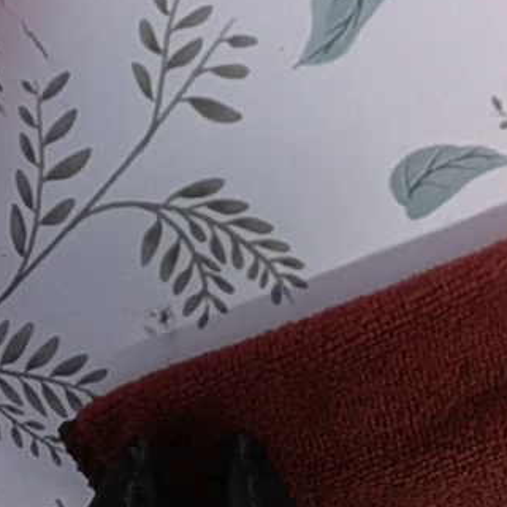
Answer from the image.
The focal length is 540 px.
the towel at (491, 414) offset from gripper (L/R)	Right: 5.4 centimetres.
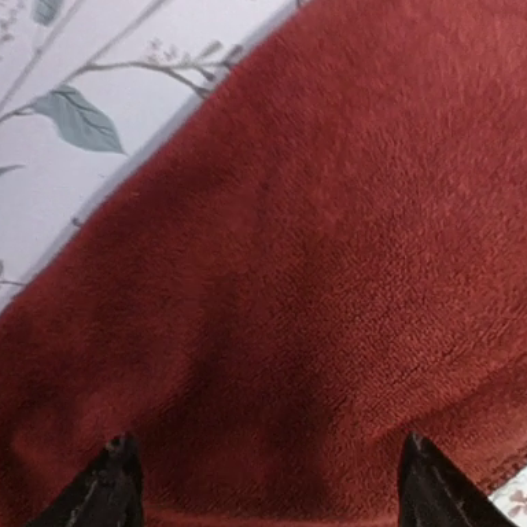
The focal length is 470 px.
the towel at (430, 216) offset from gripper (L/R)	Right: 4.1 centimetres.
